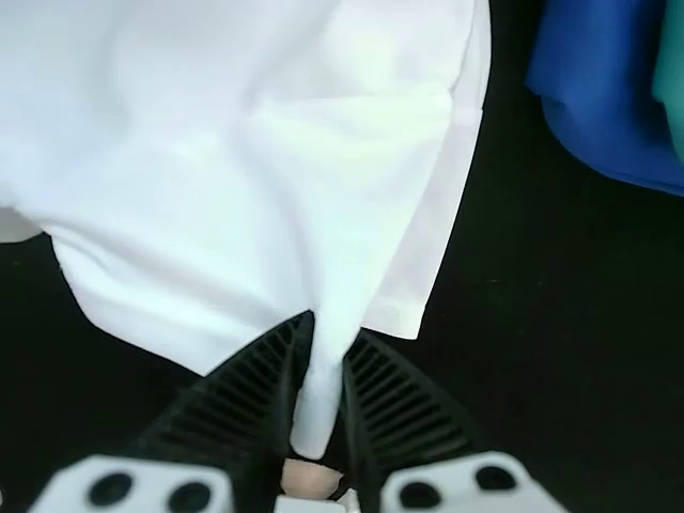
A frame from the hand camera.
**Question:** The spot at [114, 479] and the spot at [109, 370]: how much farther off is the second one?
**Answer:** My estimate is 17.5 centimetres.

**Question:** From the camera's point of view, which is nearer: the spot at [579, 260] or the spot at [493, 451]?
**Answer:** That would be the spot at [493, 451].

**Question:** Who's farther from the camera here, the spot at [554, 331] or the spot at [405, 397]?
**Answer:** The spot at [554, 331] is farther.

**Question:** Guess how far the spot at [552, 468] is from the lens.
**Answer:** It's about 26.1 centimetres away.

